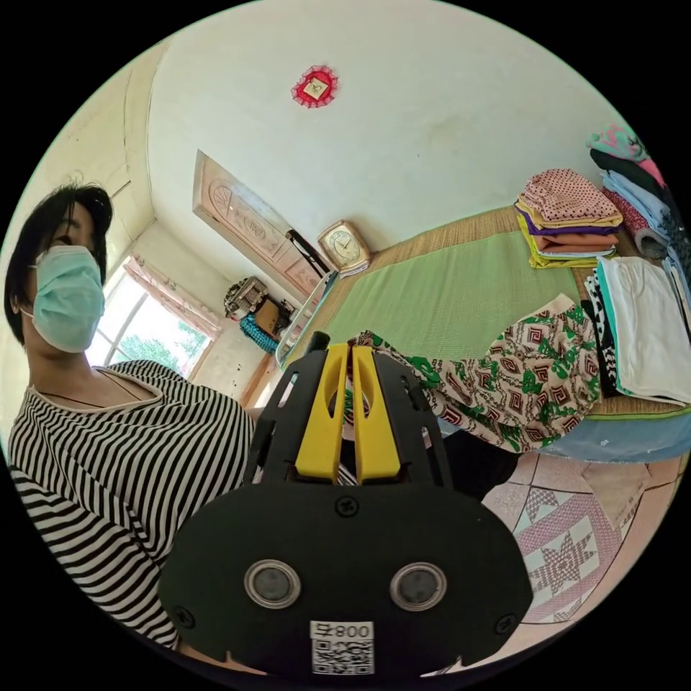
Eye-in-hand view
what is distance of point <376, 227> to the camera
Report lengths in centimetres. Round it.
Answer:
Approximately 123 centimetres
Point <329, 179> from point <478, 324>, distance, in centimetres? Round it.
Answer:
Approximately 126 centimetres
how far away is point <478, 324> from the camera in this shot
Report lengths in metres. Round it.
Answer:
Approximately 0.57 metres
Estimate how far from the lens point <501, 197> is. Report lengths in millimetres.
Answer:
Approximately 667 millimetres
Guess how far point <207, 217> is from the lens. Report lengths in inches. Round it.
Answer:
Approximately 76 inches
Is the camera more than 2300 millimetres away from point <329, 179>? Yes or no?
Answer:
No
